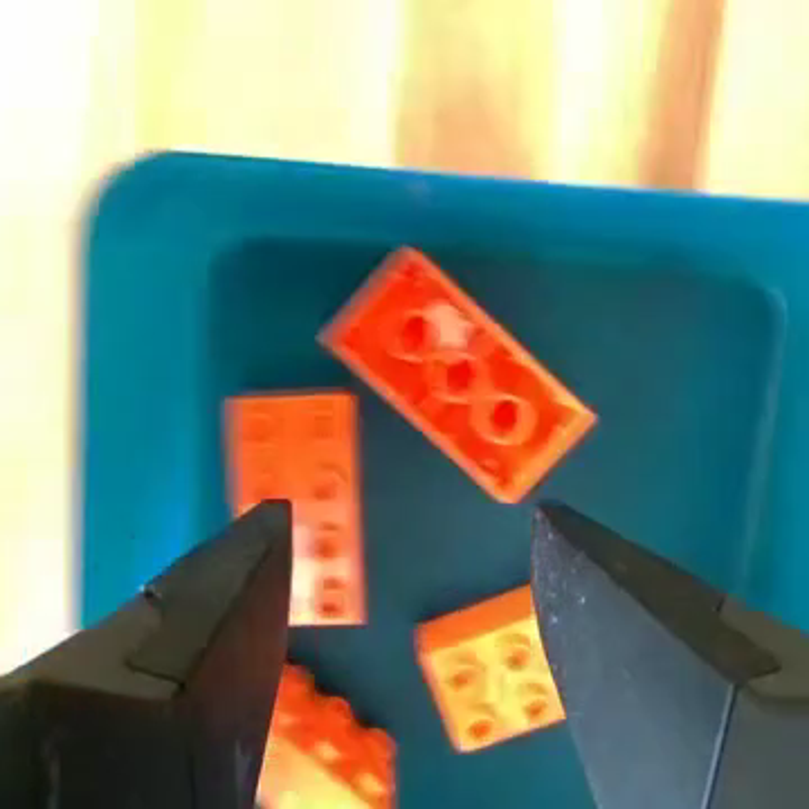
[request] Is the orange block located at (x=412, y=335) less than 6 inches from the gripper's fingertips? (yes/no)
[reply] Yes
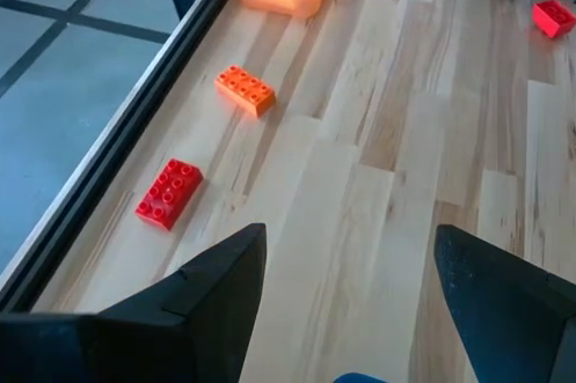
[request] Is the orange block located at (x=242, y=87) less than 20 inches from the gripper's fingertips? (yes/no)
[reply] Yes
